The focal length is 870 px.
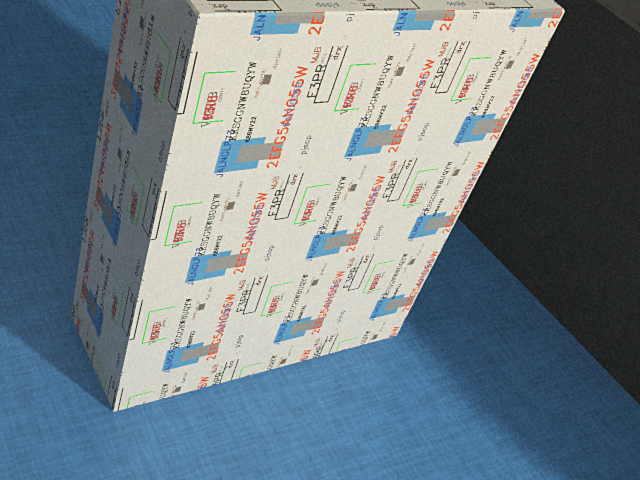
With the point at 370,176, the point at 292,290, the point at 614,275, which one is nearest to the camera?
the point at 370,176

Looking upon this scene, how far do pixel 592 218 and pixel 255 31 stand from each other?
28.3 centimetres

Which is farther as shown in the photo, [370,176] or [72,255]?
[72,255]

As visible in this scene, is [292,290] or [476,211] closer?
[292,290]

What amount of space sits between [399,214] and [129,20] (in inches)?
5.92

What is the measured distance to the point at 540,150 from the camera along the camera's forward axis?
20.09 inches

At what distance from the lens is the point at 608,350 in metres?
0.503

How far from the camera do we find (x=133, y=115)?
0.316 metres

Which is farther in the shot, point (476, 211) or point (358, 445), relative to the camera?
point (476, 211)

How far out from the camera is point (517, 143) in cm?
52.3

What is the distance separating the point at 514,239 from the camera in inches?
21.29

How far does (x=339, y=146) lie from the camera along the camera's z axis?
33.8cm

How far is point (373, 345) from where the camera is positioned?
46.8 cm

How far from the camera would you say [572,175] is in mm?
496

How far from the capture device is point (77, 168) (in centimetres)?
50.4

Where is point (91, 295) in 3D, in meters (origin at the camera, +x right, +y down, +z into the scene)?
(-0.103, 0.025, 0.391)

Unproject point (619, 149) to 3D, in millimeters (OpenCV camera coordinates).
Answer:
(162, -49, 468)

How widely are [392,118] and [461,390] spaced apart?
0.182 m

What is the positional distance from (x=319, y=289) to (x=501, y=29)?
14.3cm

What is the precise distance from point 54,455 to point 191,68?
187mm

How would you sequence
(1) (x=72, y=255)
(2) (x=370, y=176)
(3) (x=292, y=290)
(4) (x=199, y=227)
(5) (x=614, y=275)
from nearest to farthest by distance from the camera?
(4) (x=199, y=227) < (2) (x=370, y=176) < (3) (x=292, y=290) < (1) (x=72, y=255) < (5) (x=614, y=275)

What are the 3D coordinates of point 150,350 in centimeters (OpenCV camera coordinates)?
(-7.3, 4.7, 37.1)

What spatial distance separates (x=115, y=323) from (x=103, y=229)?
0.041 metres
